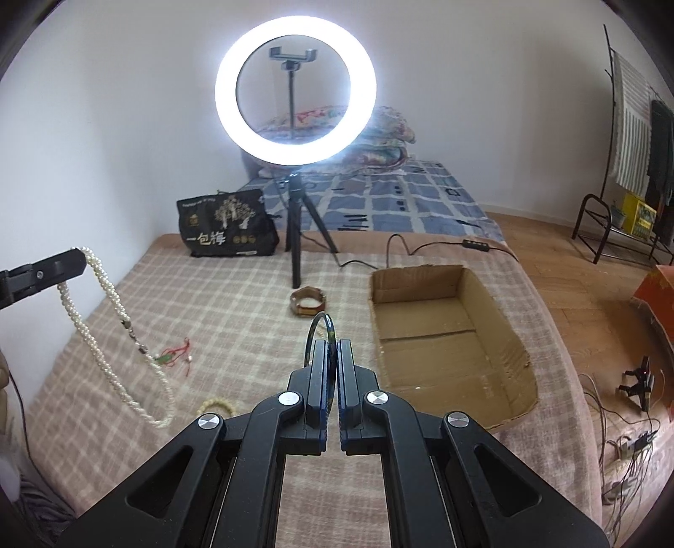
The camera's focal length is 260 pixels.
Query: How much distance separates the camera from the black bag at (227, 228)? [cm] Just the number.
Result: 53.9
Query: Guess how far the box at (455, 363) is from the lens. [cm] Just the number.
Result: 31.0
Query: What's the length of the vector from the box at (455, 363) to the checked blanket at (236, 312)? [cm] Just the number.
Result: 35.4
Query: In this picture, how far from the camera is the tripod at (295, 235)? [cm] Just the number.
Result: 46.2
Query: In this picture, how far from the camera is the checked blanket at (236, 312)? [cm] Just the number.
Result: 42.4
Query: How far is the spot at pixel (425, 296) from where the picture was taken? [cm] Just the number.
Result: 40.9
